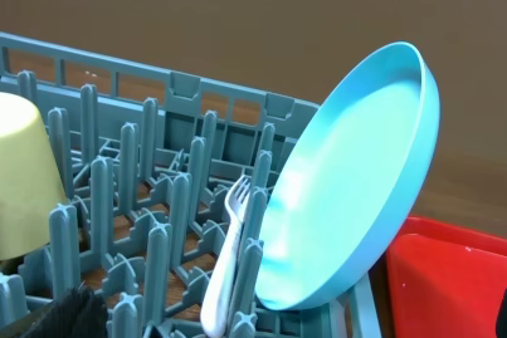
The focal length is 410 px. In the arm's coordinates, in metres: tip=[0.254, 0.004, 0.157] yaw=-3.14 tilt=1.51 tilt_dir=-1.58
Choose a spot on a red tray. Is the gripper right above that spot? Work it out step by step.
Red tray: pixel (454, 264)
Going straight down, the gripper lands: below the picture
Error right in the picture: about 0.197 m
Error up in the picture: about 0.236 m
Picture right, in the arm's axes = (cos(yaw), sin(yaw)) = (cos(-3.14), sin(-3.14)) = (-1.000, -0.002)
Picture up, in the arm's axes = (-sin(yaw), cos(yaw)) = (0.002, -1.000)
Move = error right * picture right + error up * picture up = 0.197 * (-1.000, -0.002) + 0.236 * (0.002, -1.000) = (-0.197, -0.236) m
Target = tip + move = (0.254, 0.004) + (-0.197, -0.236) = (0.057, -0.232) m
Distance to move = sqrt((-0.197)^2 + (-0.236)^2) = 0.307 m
Lined up (within 0.02 m)? 0.307 >= 0.02, so no
